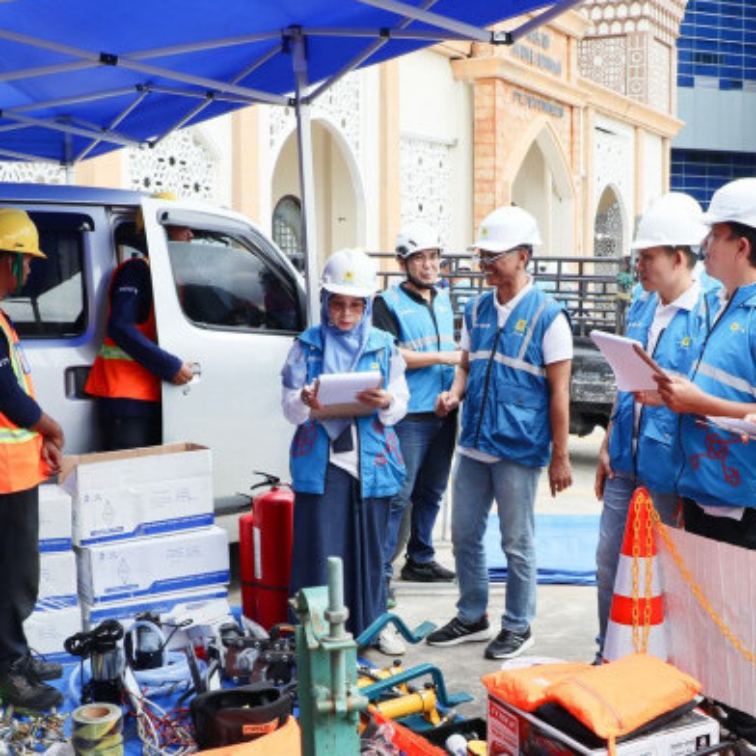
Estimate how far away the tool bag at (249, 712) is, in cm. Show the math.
Opposite edges: (191, 721), (295, 703)
Physical size ≈ 38.3 cm
Size in the image = sqrt((295 - 191)^2 + (721 - 703)^2) = 106 px
Focal length ≈ 1110 px
Depth = focal length * physical size / size in the image = 1110 * 38.3 / 106 = 401.1 cm
